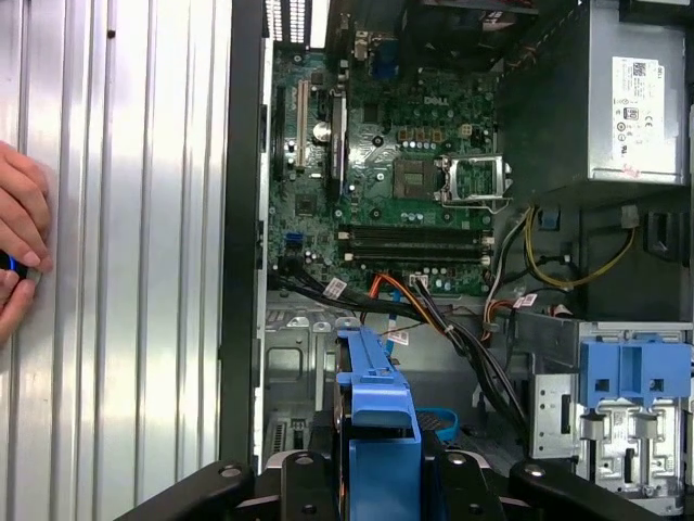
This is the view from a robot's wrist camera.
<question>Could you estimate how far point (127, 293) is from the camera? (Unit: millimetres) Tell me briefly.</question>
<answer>Point (127, 293) sits 433mm from the camera.</answer>
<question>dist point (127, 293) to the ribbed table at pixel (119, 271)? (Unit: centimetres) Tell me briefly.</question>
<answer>As the crow flies, point (127, 293) to the ribbed table at pixel (119, 271) is 2.3cm.</answer>
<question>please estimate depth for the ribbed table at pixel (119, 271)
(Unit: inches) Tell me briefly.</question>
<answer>The ribbed table at pixel (119, 271) appears at a camera distance of 17.0in.</answer>
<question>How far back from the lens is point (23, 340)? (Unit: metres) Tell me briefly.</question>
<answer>Point (23, 340) is at a depth of 0.422m.</answer>
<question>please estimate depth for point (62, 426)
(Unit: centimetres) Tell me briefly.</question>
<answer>From where the picture was taken, point (62, 426) is about 42.4cm away.</answer>
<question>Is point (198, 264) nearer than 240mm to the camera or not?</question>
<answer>nope</answer>
